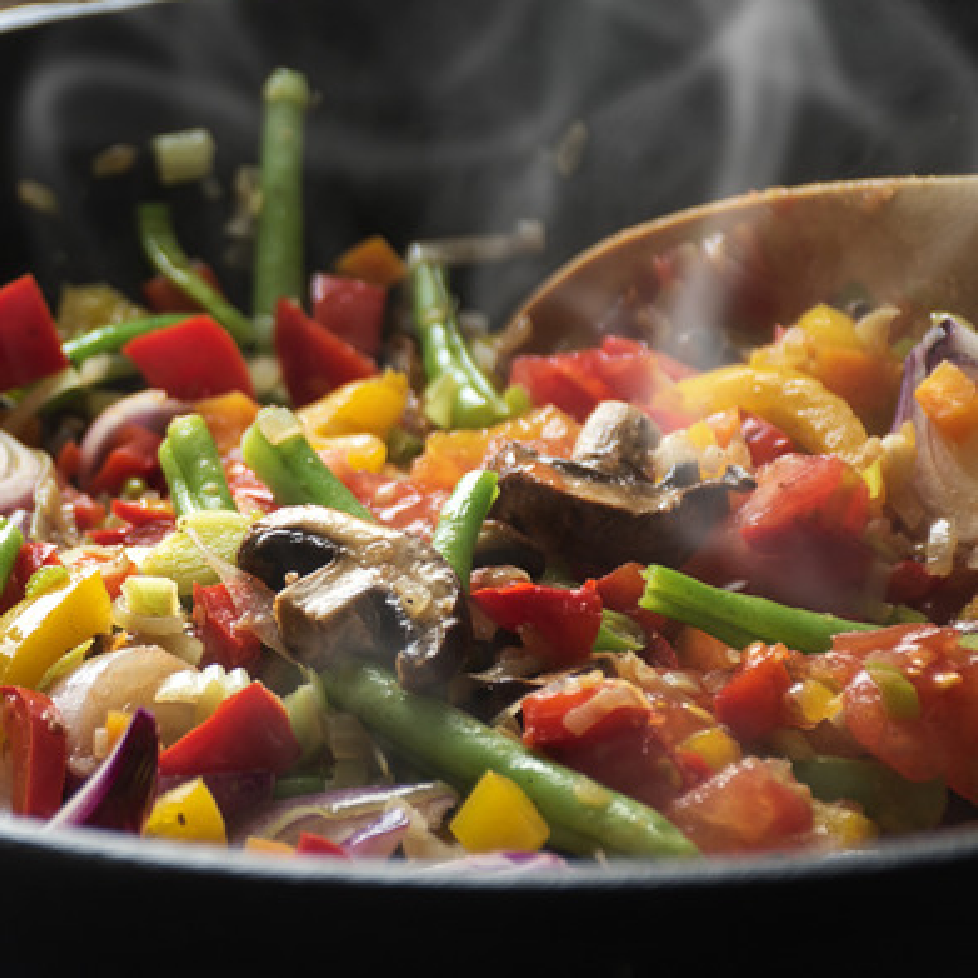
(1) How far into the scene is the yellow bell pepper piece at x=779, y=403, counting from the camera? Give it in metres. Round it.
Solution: 0.40 meters
